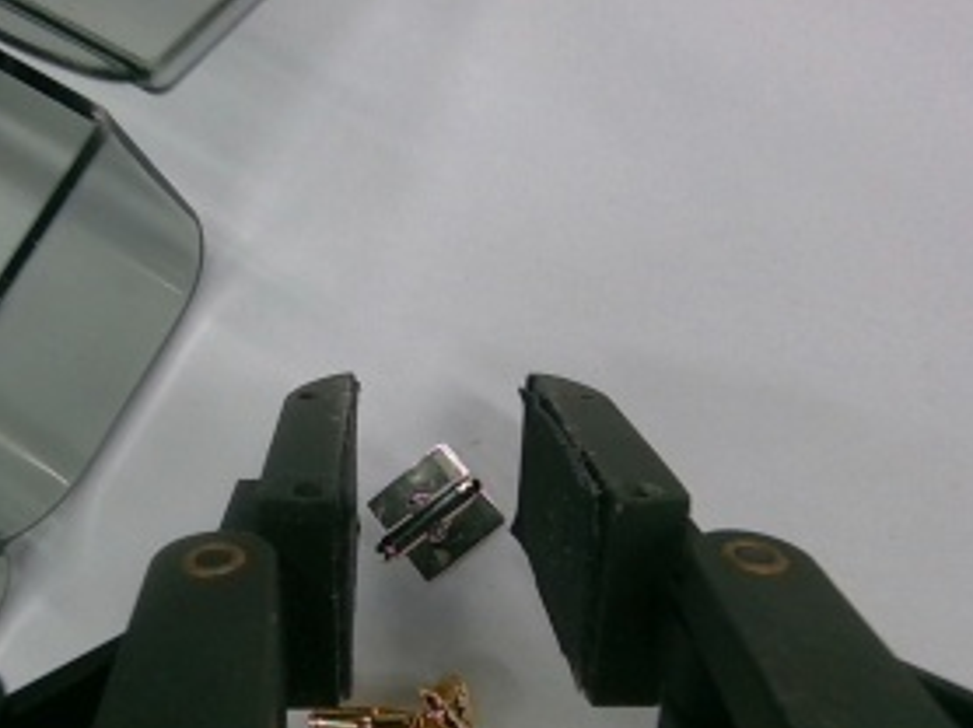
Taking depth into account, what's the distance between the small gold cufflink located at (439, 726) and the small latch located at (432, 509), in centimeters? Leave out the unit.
3.2

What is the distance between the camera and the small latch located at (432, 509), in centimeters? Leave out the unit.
12.1

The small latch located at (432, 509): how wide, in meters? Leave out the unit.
0.019

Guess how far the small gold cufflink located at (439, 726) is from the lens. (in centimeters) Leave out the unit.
11.2

